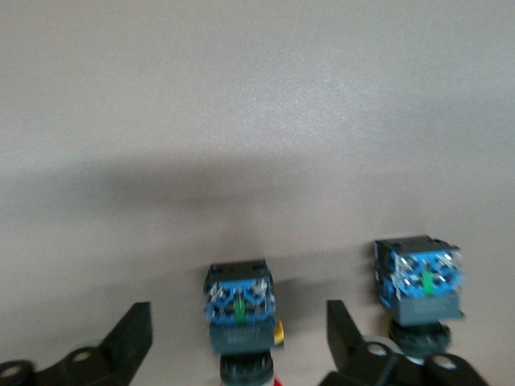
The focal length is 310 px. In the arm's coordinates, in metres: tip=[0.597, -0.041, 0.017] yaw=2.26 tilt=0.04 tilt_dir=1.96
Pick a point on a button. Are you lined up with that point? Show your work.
Button: at (241, 318)
Going straight down, the gripper lands at: (238, 307)
Error right in the image ≈ 0.001 m
Error up in the image ≈ -0.002 m
Image right, in the arm's axes = (cos(yaw), sin(yaw)) = (cos(2.26), sin(2.26)) = (-0.636, 0.772)
Image up, in the arm's axes = (-sin(yaw), cos(yaw)) = (-0.772, -0.636)
Move = error right × image right + error up × image up = 0.001 × (-0.636, 0.772) + (-0.002) × (-0.772, -0.636) = (0.001, 0.002) m
New position = tip + move = (0.597, -0.041) + (0.001, 0.002) = (0.598, -0.039) m
Distance to move = √(0.001² + 0.002²) = 0.002 m
Lined up (within 0.02 m)? 0.002 < 0.02, so yes
